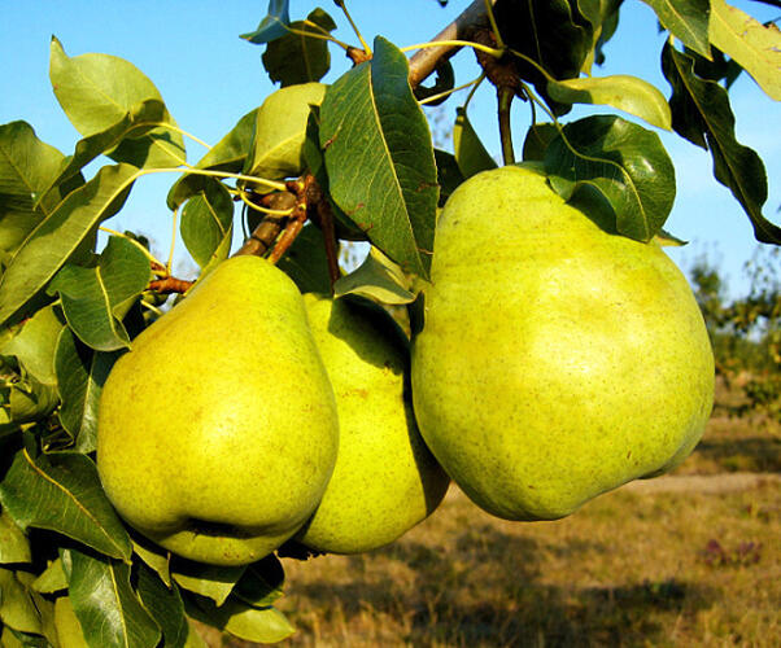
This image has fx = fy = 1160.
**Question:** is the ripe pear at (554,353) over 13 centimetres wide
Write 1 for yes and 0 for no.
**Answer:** 0

